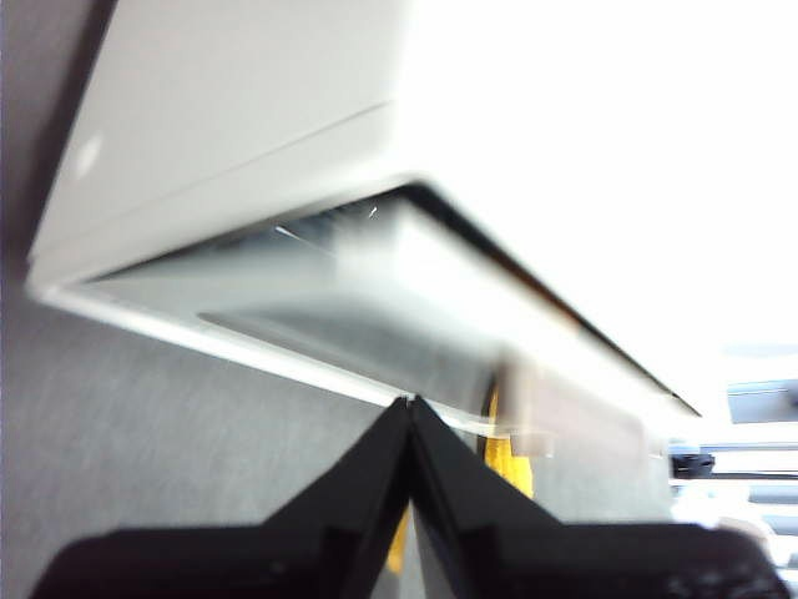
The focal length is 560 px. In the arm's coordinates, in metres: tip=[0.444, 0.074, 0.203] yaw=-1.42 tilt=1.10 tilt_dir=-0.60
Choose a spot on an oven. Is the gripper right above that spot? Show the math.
Oven: pixel (251, 112)
Where the gripper would land: (37, 471)
Error right in the picture ≈ -0.028 m (as if seen from straight overhead; perspective puts the point's pixel right of the landing spot)
Error up in the picture ≈ 0.081 m
Picture right, in the arm's axes = (cos(yaw), sin(yaw)) = (cos(-1.42), sin(-1.42)) = (0.150, -0.989)
Picture up, in the arm's axes = (-sin(yaw), cos(yaw)) = (0.989, 0.150)
Move = error right × picture right + error up × picture up = -0.028 × (0.150, -0.989) + 0.081 × (0.989, 0.150) = (0.076, 0.040) m
Goal = tip + move = (0.444, 0.074) + (0.076, 0.040) = (0.520, 0.114) m
Length of the move = √(0.076² + 0.040²) = 0.086 m
Lined up (within 0.02 m)? 0.086 ≥ 0.02, so no
